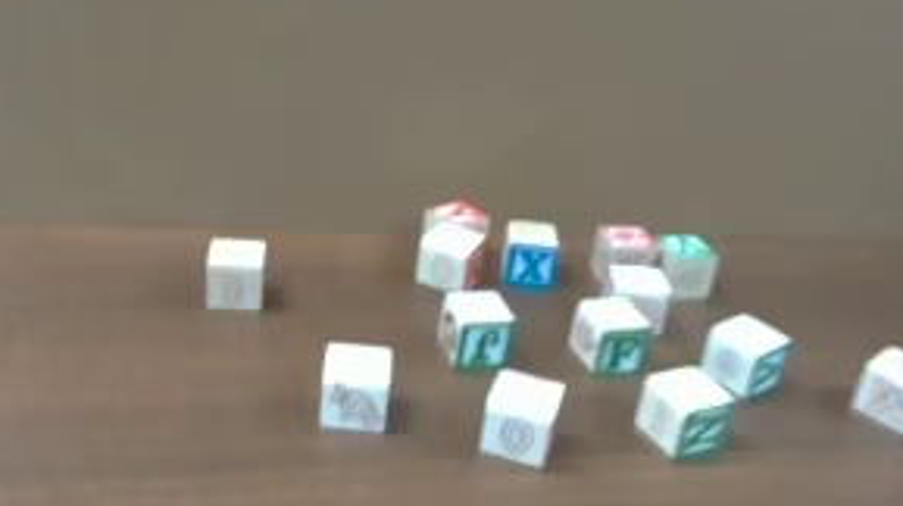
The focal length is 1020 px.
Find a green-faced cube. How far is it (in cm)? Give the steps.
Location: (748, 345)
Endpoints: (706, 337), (782, 375)
Apparent size = √((782 - 706)² + (375 - 337)²) = 85 px
Real size ≈ 4.4 cm
Depth = focal length × real size / apparent size = 1020 × 4.4 / 85 = 52.8 cm
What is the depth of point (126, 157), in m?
0.63
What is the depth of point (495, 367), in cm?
53.9
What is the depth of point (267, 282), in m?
0.60
